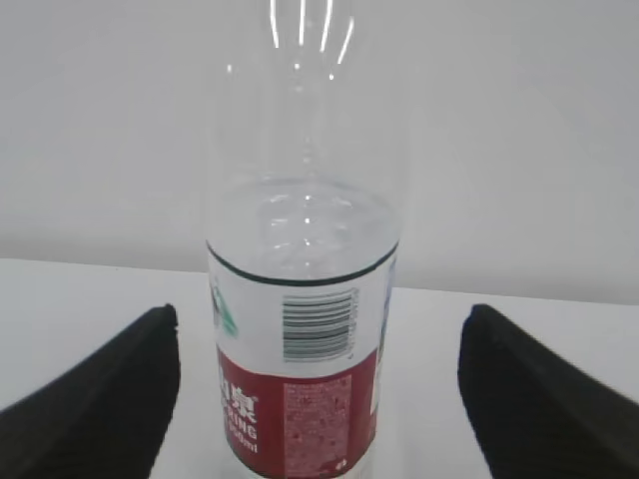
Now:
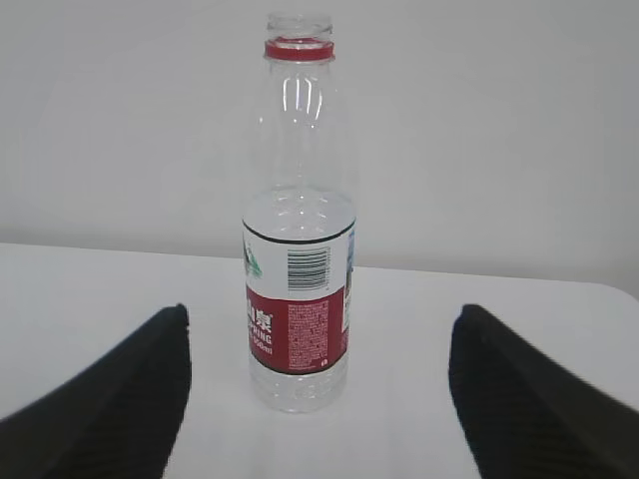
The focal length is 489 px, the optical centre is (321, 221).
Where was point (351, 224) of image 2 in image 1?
[393, 248]
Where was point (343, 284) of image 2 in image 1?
[376, 345]
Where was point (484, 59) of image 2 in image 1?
[563, 2]
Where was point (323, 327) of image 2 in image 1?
[343, 416]
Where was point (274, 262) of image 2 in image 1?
[260, 317]
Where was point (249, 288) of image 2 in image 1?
[220, 351]
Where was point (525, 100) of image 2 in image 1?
[615, 62]
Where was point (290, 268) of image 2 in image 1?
[286, 327]
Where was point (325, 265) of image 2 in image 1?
[349, 320]
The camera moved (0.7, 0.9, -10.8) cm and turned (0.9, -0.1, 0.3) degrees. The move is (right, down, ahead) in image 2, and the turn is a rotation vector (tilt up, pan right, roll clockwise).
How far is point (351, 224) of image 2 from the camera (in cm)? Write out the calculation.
Same point in image 1: (393, 248)
Lens distortion: small
Corrected for the turn = (393, 248) rotated by (-0.9, 0.1, -0.3) degrees = (394, 255)
Disparity in x = 394 − 351 = 43 px
Pixels from centre = 394 − 321 = 73 px
Depth = (focal length × move right − pixels from centre × move ahead) / disparity = (489 × 0.7 − 73 × (-10.8)) / 43 = (342.3 − (-788.4)) / 43 = 1130.7 / 43 = 26.3 cm
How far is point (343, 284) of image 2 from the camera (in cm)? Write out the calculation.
Same point in image 1: (376, 345)
Lens distortion: small
Corrected for the turn = (376, 345) rotated by (-0.9, 0.1, -0.3) degrees = (378, 353)
Disparity in y = 353 − 284 = 69 px
Pixels from centre = 353 − 221 = 132 px
Depth = (focal length × move down − pixels from centre × move ahead) / disparity = (489 × 0.9 − 132 × (-10.8)) / 69 = (440.1 − (-1425.6)) / 69 = 1865.7 / 69 = 27.0 cm
